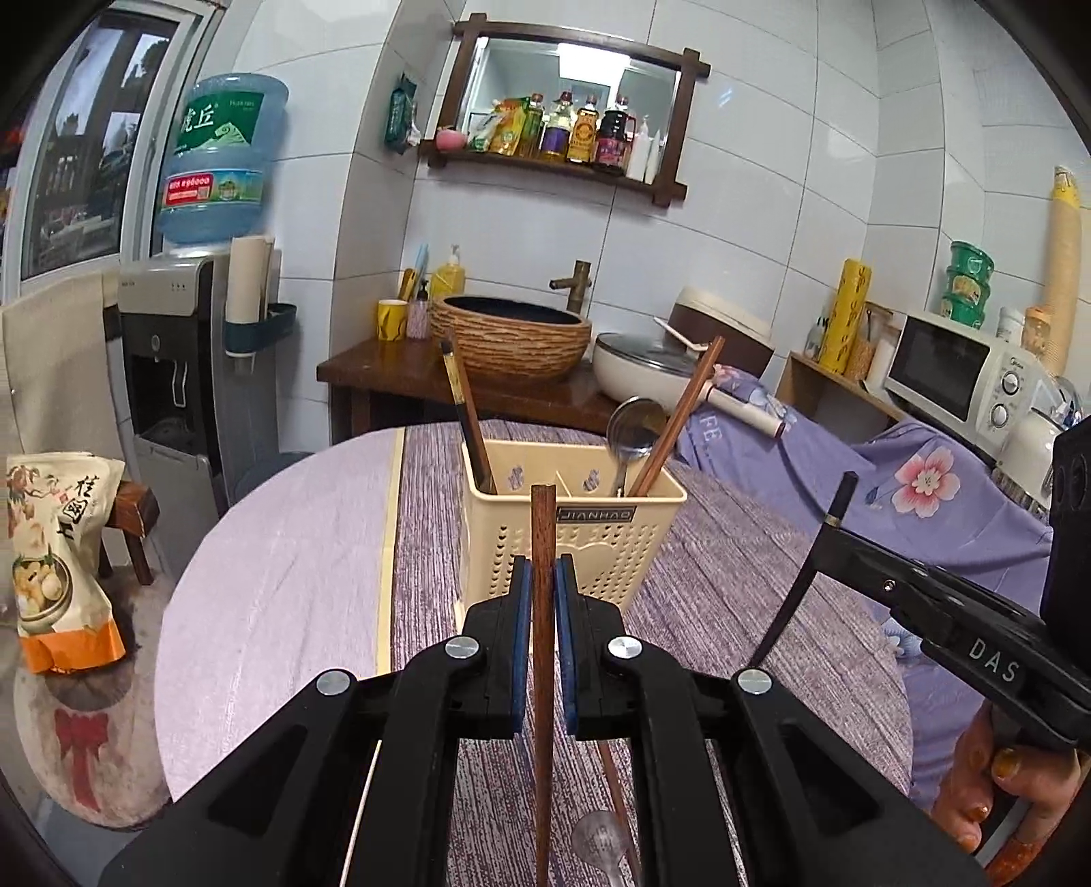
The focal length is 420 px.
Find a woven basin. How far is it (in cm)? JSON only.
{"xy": [512, 335], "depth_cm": 80.6}
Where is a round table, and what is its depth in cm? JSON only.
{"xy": [287, 587], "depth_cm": 30.3}
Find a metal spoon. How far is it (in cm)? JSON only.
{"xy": [635, 430], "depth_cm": 29.7}
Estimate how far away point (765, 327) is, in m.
1.010
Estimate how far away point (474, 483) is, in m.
0.236
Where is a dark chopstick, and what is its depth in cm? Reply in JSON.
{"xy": [468, 417], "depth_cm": 26.5}
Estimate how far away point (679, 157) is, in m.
0.928
